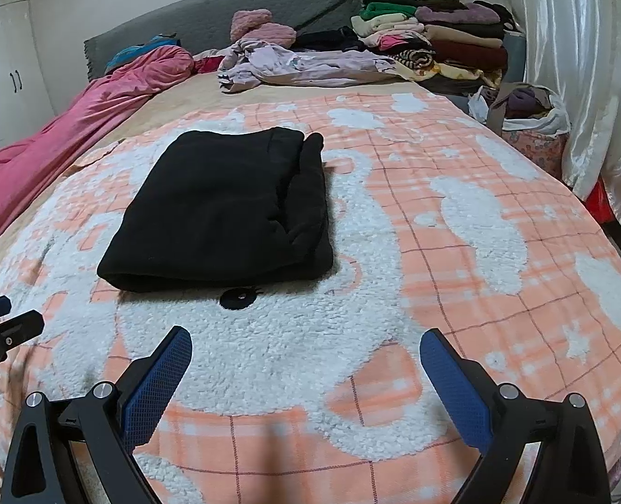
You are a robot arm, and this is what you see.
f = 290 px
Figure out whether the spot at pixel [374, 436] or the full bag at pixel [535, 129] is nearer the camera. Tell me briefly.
It's the spot at pixel [374, 436].

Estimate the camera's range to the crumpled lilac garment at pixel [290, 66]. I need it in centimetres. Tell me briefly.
81.4 cm from the camera.

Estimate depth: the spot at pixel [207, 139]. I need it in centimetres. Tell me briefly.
That's 33.1 cm.

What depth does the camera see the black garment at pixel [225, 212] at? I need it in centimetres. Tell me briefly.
About 21.0 cm from the camera.

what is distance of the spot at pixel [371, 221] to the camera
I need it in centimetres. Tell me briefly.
Maybe 26.1 cm.

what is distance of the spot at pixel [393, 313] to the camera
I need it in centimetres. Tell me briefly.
It's about 19.0 cm away.

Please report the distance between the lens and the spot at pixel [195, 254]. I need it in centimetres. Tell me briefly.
20.1 cm from the camera.

